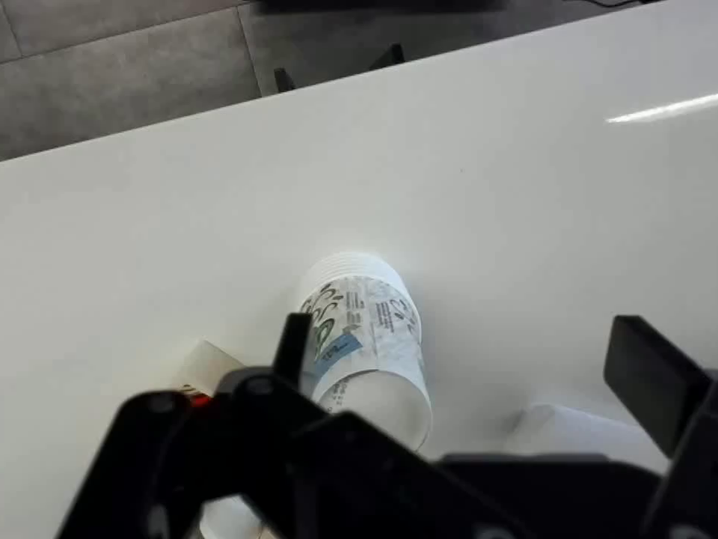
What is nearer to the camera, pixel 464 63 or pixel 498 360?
pixel 464 63

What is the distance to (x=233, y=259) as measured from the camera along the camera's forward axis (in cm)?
41.7

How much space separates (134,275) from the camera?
1.362 feet

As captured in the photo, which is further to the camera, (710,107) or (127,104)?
(127,104)

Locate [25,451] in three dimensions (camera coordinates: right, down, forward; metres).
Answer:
(-0.273, 0.149, 0.447)

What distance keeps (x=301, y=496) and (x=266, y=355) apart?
1.143 feet

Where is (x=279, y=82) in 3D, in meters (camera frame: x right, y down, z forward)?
(-0.173, -0.405, 1.192)

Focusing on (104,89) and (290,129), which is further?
(104,89)

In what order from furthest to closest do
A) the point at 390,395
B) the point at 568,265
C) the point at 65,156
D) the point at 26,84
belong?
1. the point at 26,84
2. the point at 568,265
3. the point at 65,156
4. the point at 390,395

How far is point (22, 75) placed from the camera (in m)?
1.19

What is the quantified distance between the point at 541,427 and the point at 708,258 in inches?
7.44

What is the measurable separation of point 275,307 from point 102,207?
5.76 inches

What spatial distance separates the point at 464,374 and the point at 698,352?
0.20m

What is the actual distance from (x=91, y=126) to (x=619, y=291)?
1.17 meters

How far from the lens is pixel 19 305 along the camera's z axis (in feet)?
1.36

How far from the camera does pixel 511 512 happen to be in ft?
0.26

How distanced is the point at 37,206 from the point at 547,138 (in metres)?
0.38

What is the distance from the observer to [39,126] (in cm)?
121.4

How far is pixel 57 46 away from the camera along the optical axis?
1177mm

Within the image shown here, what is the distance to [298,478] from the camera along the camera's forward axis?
96 millimetres

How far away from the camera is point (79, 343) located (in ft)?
1.40

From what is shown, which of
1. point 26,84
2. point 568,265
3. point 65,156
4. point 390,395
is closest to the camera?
point 390,395

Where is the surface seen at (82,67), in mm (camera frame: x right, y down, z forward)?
(-600, -439, 1189)
